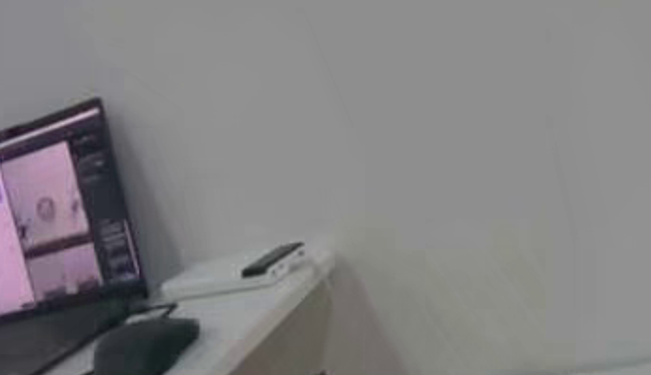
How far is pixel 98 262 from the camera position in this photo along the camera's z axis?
0.816 m

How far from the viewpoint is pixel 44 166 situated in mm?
836

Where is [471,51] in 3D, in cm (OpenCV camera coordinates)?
(15.0, -13.8, 62.9)

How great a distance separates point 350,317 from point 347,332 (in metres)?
0.021

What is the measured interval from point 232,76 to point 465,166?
28.6cm

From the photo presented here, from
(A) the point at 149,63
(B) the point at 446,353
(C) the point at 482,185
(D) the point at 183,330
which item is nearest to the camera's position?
(D) the point at 183,330

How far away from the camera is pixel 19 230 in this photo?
33.98 inches

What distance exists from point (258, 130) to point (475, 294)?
31.1cm

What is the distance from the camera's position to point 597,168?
0.600m

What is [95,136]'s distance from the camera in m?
0.800

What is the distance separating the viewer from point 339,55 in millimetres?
685

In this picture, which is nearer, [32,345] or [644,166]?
[644,166]

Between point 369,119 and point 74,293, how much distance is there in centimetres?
44.4

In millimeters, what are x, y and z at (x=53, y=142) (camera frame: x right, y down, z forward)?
(-327, -53, 826)

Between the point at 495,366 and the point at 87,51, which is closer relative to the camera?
the point at 495,366

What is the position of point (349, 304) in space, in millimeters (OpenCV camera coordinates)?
(30, 140, 744)

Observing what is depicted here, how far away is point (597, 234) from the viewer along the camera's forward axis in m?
0.612

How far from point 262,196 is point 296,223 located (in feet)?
0.168

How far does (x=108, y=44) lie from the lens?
2.608 feet

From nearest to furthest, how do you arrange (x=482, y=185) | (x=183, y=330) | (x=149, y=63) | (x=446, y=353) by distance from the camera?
(x=183, y=330)
(x=482, y=185)
(x=446, y=353)
(x=149, y=63)

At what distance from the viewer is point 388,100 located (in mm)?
674

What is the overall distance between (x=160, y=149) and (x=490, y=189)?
1.324 ft
